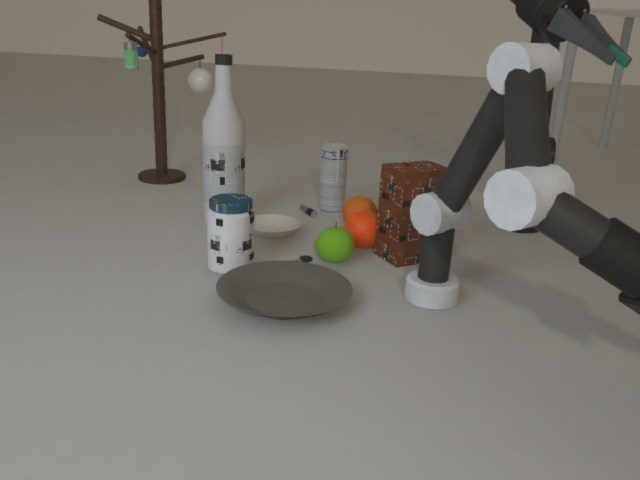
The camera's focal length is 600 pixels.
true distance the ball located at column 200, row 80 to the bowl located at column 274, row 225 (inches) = 18.7
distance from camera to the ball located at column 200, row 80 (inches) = 54.3
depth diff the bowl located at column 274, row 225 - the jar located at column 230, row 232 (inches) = 9.7
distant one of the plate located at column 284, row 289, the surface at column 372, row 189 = surface at column 372, row 189
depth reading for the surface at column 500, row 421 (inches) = 23.2
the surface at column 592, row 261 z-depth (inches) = 21.0
